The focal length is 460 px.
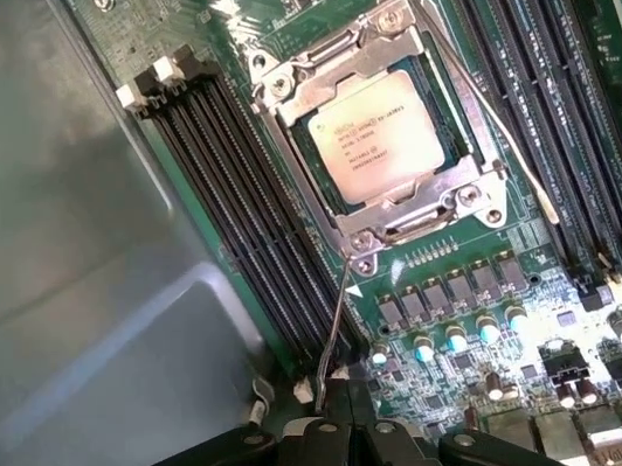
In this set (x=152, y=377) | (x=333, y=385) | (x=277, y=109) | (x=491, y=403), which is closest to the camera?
(x=333, y=385)

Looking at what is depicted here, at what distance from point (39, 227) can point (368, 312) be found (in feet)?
0.44

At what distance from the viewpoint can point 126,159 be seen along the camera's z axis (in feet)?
0.64

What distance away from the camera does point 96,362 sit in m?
0.14

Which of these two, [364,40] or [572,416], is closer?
[364,40]

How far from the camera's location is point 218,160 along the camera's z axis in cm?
20.0

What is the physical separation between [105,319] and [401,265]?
0.12 meters

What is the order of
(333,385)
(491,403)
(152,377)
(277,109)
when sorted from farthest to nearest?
(491,403), (277,109), (152,377), (333,385)

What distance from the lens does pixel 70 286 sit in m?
0.14

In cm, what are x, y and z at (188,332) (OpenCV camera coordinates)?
(-5.0, 4.1, 18.6)

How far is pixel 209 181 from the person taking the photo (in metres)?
0.20

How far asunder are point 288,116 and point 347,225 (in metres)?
0.05

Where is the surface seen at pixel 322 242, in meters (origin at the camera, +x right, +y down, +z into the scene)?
(0.005, 0.004, 0.203)

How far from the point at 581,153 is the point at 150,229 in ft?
0.55

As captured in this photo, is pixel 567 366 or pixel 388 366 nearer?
pixel 567 366

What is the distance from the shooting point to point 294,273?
0.21m

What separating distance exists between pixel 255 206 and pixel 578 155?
0.13m

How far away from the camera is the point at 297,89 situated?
0.580 ft

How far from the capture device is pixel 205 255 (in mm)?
214

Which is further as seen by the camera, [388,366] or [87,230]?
[388,366]

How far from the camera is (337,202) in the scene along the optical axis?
0.19 meters

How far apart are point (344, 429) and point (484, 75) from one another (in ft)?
0.43

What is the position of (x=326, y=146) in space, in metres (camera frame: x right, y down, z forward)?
(0.006, -0.033, 0.180)
